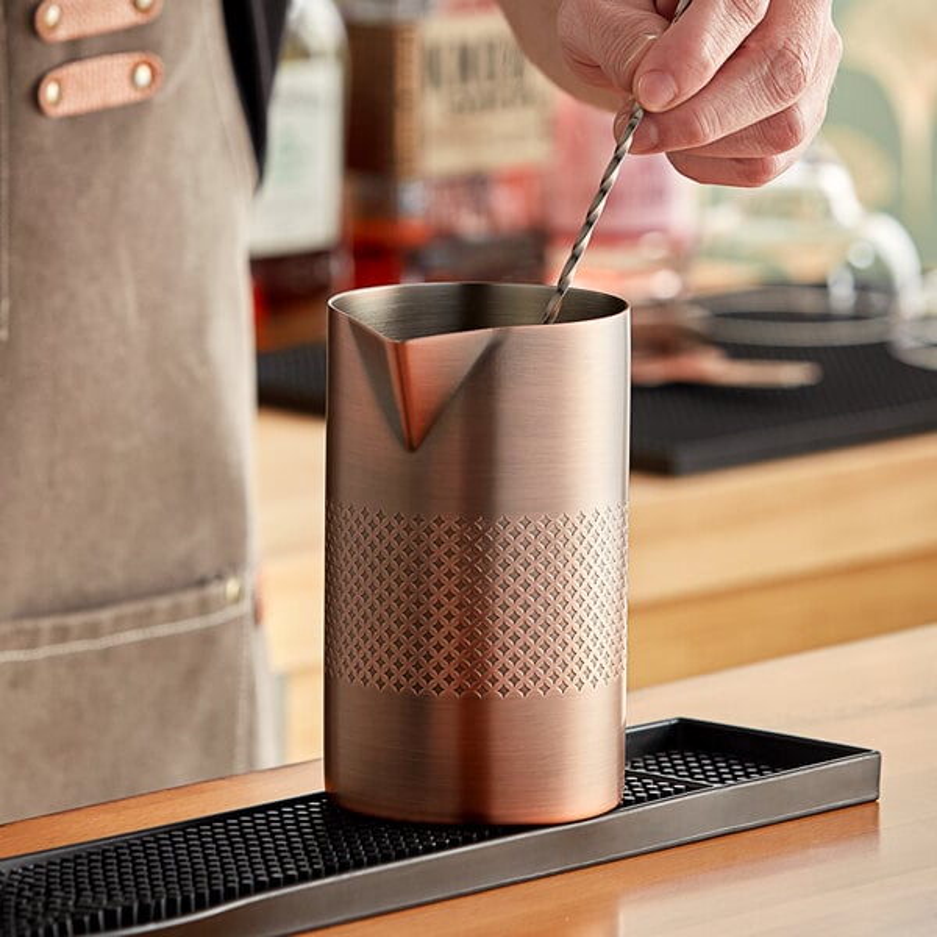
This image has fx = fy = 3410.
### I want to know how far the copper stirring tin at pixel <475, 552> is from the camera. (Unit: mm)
1001 mm.

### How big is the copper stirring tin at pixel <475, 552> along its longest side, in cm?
15.8 cm.

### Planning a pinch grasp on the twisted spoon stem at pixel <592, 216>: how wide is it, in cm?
0.4 cm.

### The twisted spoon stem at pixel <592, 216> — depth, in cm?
102.4 cm.

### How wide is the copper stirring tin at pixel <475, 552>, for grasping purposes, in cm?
8.7 cm.

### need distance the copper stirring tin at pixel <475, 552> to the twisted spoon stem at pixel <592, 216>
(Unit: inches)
4.3 in.

